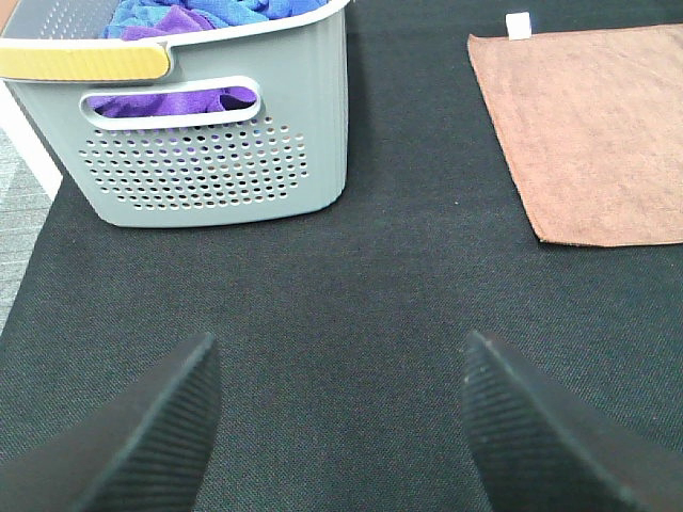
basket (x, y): (215, 160)
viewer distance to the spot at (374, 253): 44.1cm.
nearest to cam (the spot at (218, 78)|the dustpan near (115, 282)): Not in this picture.
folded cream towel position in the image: Not in view.
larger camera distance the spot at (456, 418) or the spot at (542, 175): The spot at (542, 175).
